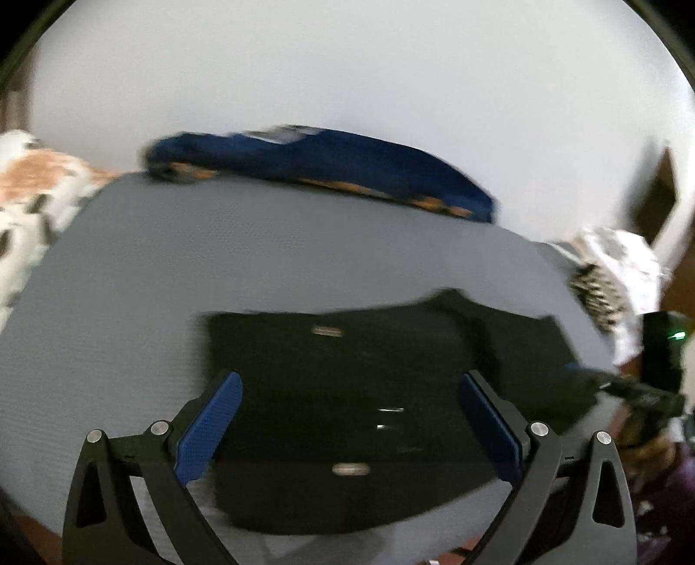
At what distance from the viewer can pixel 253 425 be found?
0.173 meters

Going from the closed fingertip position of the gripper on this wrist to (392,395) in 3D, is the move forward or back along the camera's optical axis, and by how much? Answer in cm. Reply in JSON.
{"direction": "forward", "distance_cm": 8.9}

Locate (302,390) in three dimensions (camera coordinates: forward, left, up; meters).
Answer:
(0.198, 0.037, -0.075)

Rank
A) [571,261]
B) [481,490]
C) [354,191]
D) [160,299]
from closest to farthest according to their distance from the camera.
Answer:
[481,490], [160,299], [354,191], [571,261]

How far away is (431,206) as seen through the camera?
55.2 cm

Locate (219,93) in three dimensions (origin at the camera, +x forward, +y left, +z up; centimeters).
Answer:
(37.9, 26.2, 40.7)

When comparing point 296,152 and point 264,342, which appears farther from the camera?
point 296,152

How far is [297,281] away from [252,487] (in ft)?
0.753

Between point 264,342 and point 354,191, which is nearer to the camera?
point 264,342

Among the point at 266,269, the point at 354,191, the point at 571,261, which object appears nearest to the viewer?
the point at 266,269

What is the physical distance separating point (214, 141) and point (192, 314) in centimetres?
33.3

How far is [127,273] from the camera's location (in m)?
0.241

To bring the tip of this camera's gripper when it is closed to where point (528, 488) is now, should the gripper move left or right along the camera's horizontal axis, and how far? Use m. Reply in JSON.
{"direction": "right", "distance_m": 0.044}

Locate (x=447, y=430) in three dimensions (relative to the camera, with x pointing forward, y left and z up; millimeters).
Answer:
(218, -93, -128)

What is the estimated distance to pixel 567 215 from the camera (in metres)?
0.769

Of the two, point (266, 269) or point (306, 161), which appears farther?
point (306, 161)

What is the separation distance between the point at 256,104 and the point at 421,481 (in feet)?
2.113

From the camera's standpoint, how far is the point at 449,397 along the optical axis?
0.241m

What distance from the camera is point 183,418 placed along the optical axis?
69mm

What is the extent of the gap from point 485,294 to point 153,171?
635 millimetres

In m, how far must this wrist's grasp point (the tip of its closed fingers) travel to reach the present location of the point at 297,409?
0.087

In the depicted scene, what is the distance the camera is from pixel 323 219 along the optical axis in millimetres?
419

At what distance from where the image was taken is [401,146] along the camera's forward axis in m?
0.490

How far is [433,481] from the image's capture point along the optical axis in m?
0.182

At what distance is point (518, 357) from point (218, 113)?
2.281 feet

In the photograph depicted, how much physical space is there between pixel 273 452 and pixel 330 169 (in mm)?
444

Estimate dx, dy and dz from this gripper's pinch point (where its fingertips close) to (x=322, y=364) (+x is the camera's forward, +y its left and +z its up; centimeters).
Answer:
(8.6, 2.2, -2.3)
